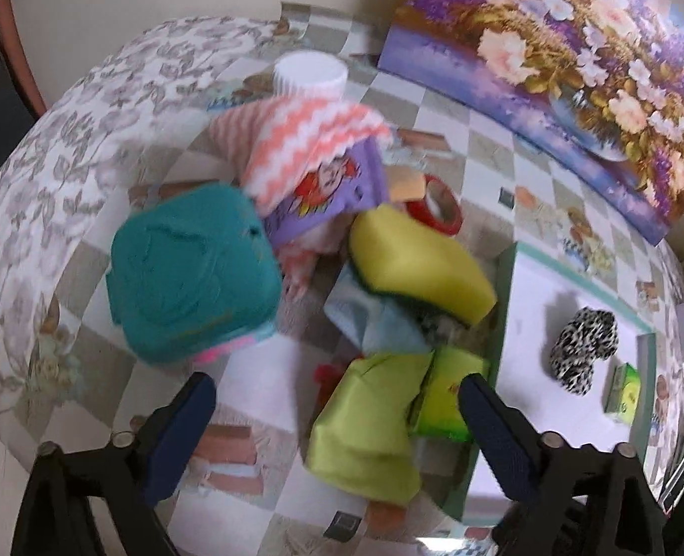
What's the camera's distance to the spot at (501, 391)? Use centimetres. approx. 21.4 centimetres
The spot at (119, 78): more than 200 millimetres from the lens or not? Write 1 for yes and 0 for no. 1
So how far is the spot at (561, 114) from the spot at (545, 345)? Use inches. approx. 12.6 inches
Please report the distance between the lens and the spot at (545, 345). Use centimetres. approx. 23.6 centimetres
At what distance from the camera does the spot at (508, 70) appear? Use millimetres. approx. 289 millimetres
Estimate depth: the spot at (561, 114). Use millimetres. approx. 299 millimetres
